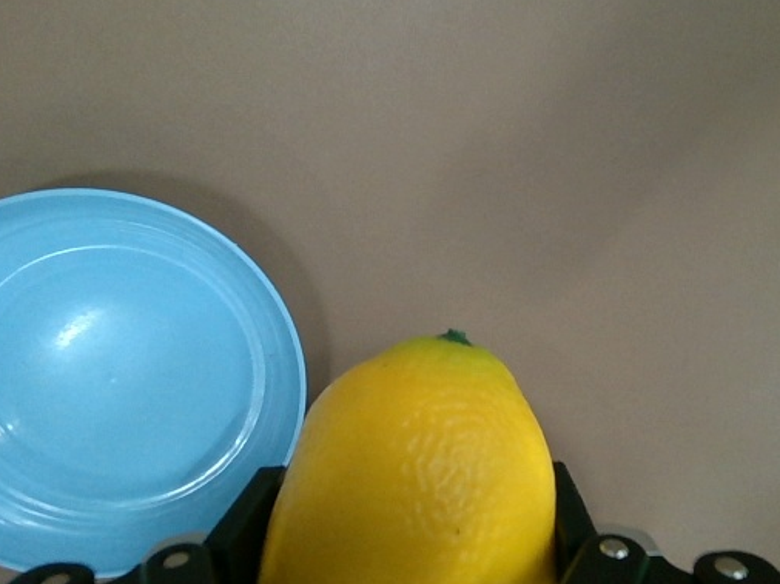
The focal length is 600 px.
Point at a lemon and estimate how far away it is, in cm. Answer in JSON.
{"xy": [410, 527], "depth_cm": 11.9}
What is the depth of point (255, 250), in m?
0.309
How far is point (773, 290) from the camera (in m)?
0.372
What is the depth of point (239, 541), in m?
0.121
